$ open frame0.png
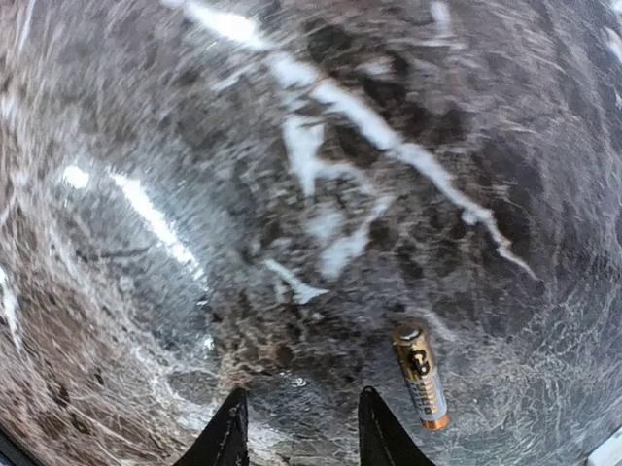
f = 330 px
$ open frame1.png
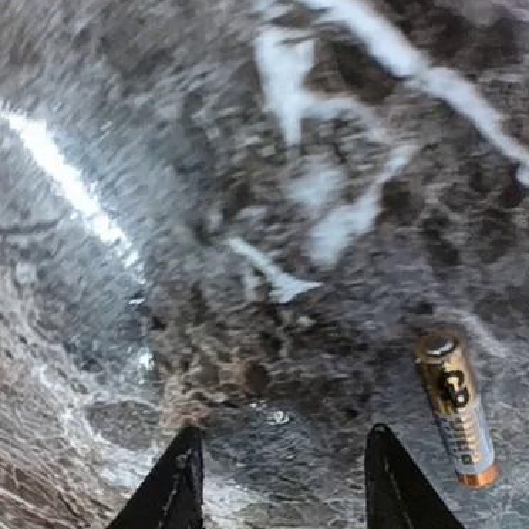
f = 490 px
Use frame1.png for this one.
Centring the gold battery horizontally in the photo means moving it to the left.
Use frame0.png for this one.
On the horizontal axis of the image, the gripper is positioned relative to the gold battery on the left.
